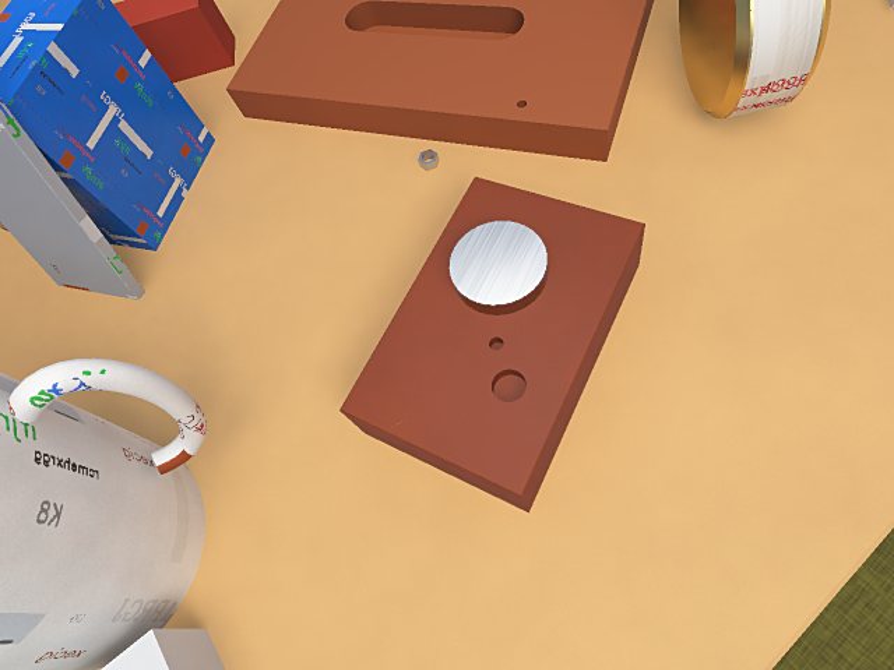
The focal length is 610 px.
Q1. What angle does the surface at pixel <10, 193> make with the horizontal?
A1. approx. 76 deg

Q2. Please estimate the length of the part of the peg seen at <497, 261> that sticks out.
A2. approx. 1 cm

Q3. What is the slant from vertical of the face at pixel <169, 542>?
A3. approx. 1 deg

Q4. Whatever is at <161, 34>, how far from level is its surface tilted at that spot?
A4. approx. 90 deg

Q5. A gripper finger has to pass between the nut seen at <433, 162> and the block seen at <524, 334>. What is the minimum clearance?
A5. approx. 4 cm

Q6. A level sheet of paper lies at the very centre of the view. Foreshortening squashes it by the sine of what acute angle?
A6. approx. 62 deg

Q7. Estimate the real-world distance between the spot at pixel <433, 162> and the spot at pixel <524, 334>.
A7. approx. 13 cm

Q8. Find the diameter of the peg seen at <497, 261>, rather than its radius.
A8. approx. 4 cm

